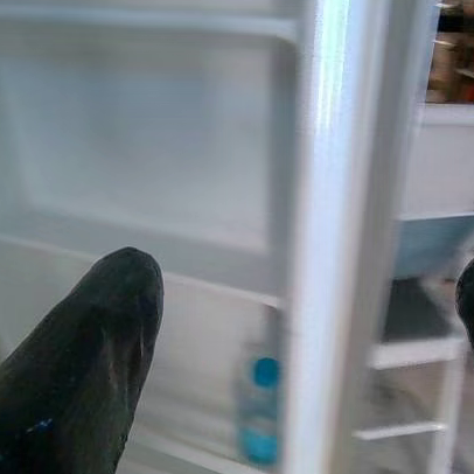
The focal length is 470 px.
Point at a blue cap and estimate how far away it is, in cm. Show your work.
Location: (265, 367)
Opposite edges: (266, 357), (266, 387)
Size in pixels = 387 − 357 = 30 px
True size ≈ 2.8 cm
Distance from the camera = focal length × true size / size in pixels = 470 × 2.8 / 30 = 43.9 cm
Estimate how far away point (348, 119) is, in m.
0.294
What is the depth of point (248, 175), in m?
0.395
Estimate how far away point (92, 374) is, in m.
0.067
